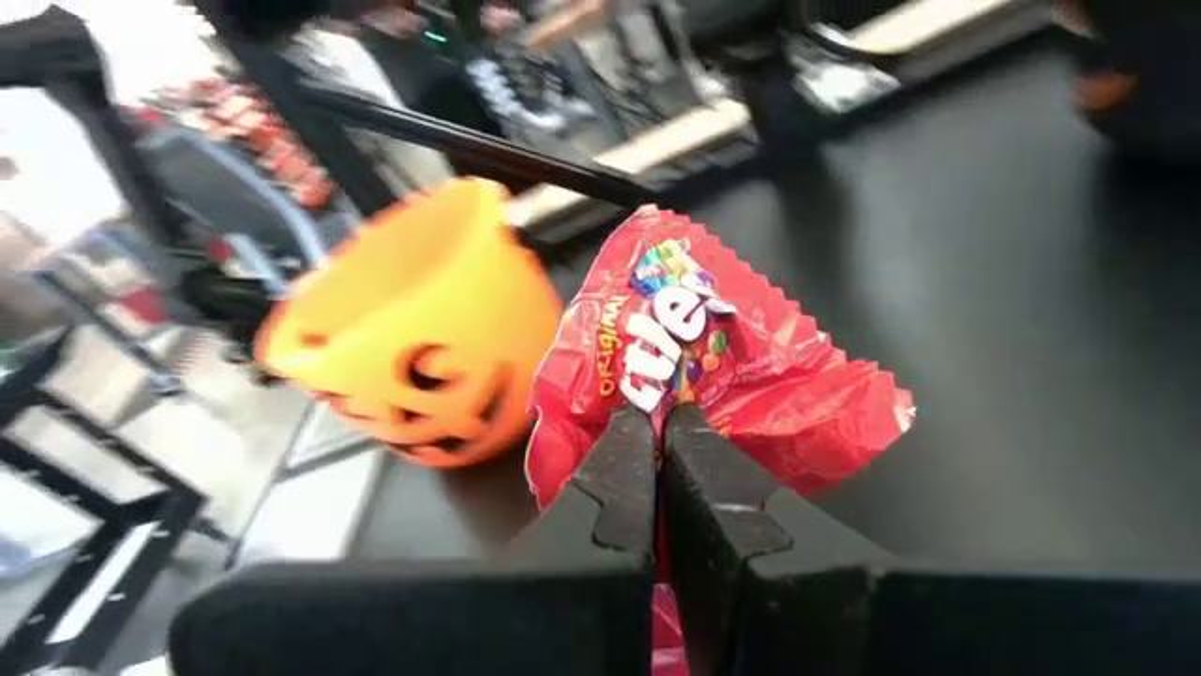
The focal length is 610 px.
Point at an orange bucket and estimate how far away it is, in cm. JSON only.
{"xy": [410, 329], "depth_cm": 32.3}
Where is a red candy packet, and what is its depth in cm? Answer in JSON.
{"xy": [682, 331], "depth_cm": 11.2}
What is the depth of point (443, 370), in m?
0.344
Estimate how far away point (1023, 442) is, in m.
0.247
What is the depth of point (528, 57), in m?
1.735
